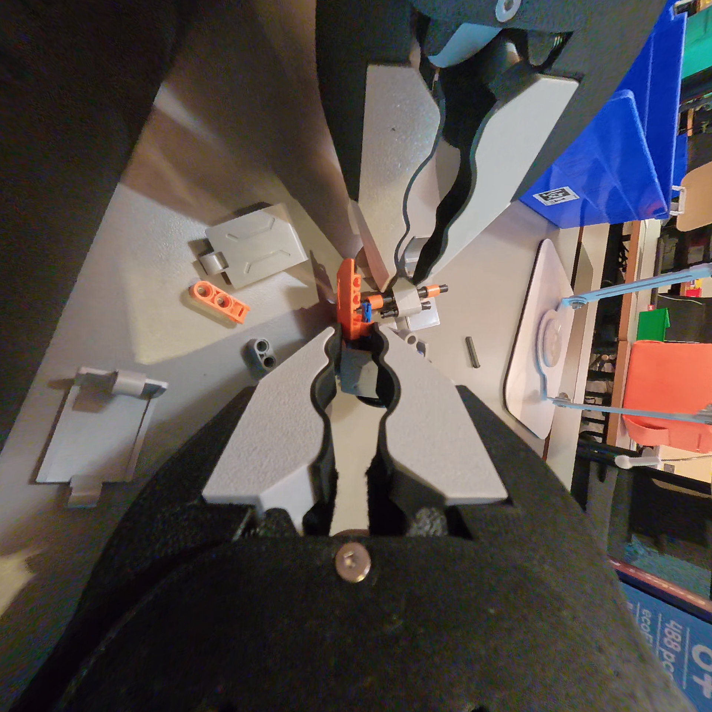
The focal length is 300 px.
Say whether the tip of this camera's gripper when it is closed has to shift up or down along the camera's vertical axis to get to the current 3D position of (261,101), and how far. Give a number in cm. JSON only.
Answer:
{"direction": "up", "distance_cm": 10.0}

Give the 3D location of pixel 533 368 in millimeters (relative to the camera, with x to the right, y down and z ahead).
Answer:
(217, 15, 364)

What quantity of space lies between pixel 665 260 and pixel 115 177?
3.269m

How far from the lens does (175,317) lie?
117 millimetres

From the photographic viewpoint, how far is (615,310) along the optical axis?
153.6cm

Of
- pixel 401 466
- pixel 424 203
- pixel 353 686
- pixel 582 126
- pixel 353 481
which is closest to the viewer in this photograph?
pixel 353 686

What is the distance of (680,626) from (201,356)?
389mm

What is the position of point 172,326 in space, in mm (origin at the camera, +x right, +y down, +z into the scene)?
(-72, -12, 117)

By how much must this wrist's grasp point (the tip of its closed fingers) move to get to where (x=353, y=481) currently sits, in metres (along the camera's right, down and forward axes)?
(-0.002, 0.092, 0.031)

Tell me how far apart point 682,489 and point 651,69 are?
4.084 ft

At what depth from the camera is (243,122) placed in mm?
130

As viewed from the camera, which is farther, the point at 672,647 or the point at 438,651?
the point at 672,647

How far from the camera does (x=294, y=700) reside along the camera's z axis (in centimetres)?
3.7

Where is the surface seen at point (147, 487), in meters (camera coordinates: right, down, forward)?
(-0.045, 0.028, 0.064)

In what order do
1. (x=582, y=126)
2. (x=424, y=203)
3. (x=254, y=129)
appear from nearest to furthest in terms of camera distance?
(x=582, y=126)
(x=254, y=129)
(x=424, y=203)

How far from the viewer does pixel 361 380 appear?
14.6 centimetres

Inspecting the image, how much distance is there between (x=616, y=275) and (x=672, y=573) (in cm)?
128.0

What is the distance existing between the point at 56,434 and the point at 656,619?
16.04 inches

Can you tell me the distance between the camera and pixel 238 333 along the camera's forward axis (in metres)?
0.134

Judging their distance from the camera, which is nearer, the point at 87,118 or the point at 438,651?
the point at 438,651

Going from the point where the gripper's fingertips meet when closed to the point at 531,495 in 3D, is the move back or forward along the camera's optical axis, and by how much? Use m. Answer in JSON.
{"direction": "back", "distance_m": 0.088}

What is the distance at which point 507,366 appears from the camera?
0.324 m

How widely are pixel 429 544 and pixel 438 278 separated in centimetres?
20.7

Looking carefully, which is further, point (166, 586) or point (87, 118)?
point (87, 118)

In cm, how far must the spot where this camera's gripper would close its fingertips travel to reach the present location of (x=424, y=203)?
12.3

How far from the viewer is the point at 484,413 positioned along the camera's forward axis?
84 mm

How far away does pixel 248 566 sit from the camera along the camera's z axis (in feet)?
0.160
